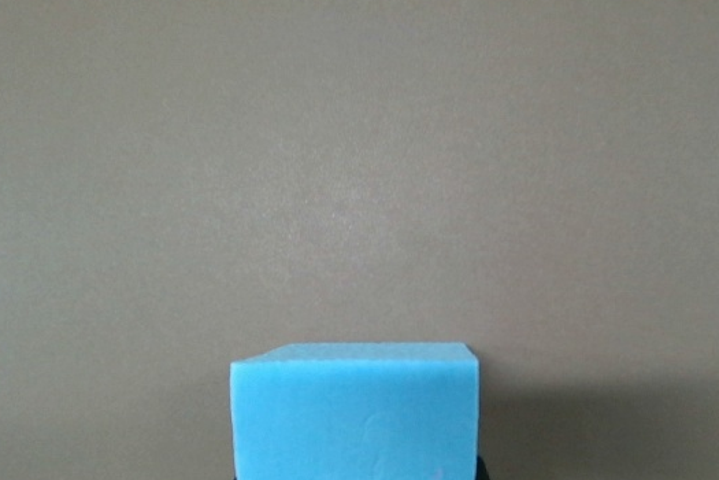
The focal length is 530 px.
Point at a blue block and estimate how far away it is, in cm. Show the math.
Location: (356, 434)
Opposite edges: (237, 479), (473, 479)
Span in pixels = 473 - 237 = 236 px
Physical span ≈ 5.5 cm
Distance = focal length * physical span / span in pixels = 530 * 5.5 / 236 = 12.4 cm
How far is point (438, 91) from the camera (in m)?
0.189
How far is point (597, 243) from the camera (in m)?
0.181
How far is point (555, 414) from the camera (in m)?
0.180
